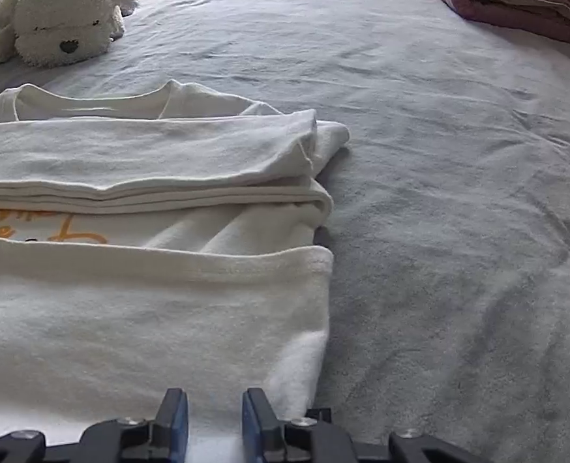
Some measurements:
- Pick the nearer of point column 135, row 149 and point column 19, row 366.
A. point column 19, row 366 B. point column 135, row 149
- A
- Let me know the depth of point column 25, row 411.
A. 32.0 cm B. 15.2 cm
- B
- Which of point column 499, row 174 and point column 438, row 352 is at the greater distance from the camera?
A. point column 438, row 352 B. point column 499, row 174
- B
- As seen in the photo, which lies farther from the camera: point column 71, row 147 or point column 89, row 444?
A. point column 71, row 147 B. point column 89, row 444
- A
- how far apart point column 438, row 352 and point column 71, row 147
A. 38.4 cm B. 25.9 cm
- B
